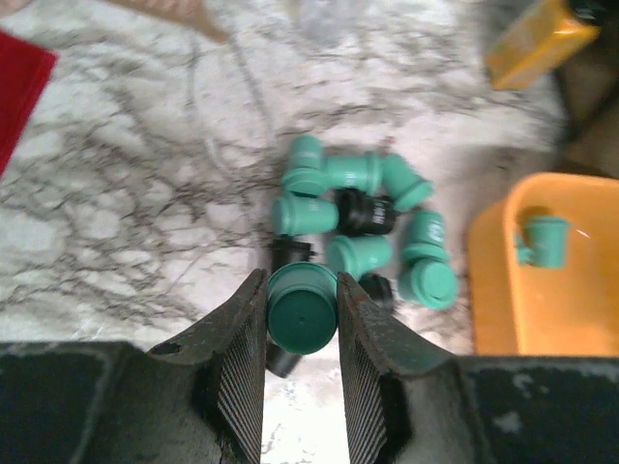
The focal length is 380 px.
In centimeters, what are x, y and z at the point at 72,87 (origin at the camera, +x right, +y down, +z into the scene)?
(-17.6, -10.9, 27.9)

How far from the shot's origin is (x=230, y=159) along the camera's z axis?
0.973ft

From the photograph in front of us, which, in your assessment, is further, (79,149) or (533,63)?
(533,63)

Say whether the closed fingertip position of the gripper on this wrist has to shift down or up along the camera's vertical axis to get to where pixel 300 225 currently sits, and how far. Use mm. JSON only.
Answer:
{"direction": "up", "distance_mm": 23}

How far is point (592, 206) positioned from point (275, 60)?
30.8cm

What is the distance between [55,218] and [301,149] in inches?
7.02

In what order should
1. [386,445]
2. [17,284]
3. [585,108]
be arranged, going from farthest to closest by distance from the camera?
[585,108] > [17,284] > [386,445]

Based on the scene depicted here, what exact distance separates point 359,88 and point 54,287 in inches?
11.28

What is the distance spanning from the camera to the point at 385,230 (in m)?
0.294

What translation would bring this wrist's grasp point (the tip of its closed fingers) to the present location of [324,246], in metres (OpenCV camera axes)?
(0.018, -0.007, 0.150)

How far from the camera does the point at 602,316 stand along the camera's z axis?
0.344 m

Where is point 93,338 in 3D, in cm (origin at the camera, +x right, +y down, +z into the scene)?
(-14.2, 6.9, 24.7)

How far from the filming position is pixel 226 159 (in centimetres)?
29.6

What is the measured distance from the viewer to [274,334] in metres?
0.133

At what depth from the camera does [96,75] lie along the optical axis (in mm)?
285

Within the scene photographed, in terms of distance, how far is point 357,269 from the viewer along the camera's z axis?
0.271m

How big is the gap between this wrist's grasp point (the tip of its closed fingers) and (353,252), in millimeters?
125

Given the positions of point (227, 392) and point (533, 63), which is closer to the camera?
point (227, 392)

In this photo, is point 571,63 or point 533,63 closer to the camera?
point 533,63

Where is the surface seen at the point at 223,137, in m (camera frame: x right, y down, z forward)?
(-0.068, -0.076, 0.299)

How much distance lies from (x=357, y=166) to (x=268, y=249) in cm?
9.3

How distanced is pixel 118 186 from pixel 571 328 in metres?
0.397

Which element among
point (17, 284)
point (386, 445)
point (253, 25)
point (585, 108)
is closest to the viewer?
point (386, 445)

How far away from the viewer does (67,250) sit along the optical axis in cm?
25.4

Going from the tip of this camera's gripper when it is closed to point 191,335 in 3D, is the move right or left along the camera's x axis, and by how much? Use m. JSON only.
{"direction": "left", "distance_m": 0.020}

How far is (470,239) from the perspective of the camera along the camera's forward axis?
0.320 meters

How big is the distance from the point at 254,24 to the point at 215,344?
32.5cm
